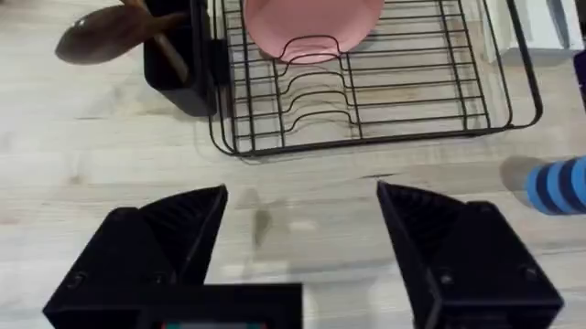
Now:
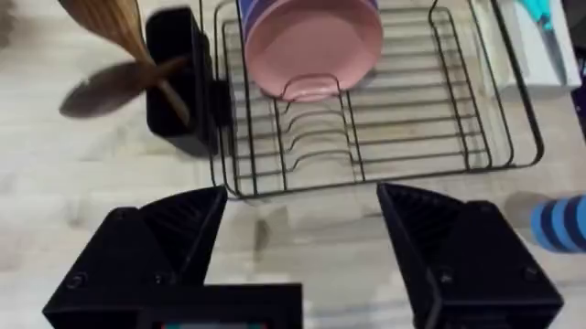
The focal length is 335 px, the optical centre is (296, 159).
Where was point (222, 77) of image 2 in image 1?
[220, 37]
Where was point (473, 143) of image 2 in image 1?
[472, 107]
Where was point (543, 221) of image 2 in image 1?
[538, 185]
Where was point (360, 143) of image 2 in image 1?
[359, 106]
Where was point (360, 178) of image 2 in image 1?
[358, 139]
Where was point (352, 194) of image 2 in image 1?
[349, 154]
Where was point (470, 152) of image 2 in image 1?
[469, 115]
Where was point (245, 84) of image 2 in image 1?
[244, 45]
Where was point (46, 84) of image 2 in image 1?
[41, 42]
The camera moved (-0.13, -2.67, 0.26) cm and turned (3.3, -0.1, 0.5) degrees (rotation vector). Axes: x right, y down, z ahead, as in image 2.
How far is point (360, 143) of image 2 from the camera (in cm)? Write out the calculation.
Match in image 1: (359, 106)
Lens distortion: small
With the camera's turn undone = (359, 106) rotated by (-3.3, 0.1, -0.5) degrees = (359, 125)
Parallax in y = 125 - 143 = -18 px
Pixels from centre = 125 - 159 = -34 px
Depth = (focal length * move down - pixels from centre * move ahead) / parallax = (335 * (-2.67) - (-34) * 0.26) / (-18) = (-894.45 - (-8.84)) / (-18) = -885.61 / (-18) = 49.2 cm
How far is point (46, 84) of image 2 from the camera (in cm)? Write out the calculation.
Match in image 1: (41, 42)
Lens distortion: small
With the camera's turn undone = (41, 42) rotated by (-3.3, 0.1, -0.5) degrees = (46, 66)
Parallax in y = 66 - 84 = -18 px
Pixels from centre = 66 - 159 = -93 px
Depth = (focal length * move down - pixels from centre * move ahead) / parallax = (335 * (-2.67) - (-93) * 0.26) / (-18) = (-894.45 - (-24.18)) / (-18) = -870.27 / (-18) = 48.3 cm
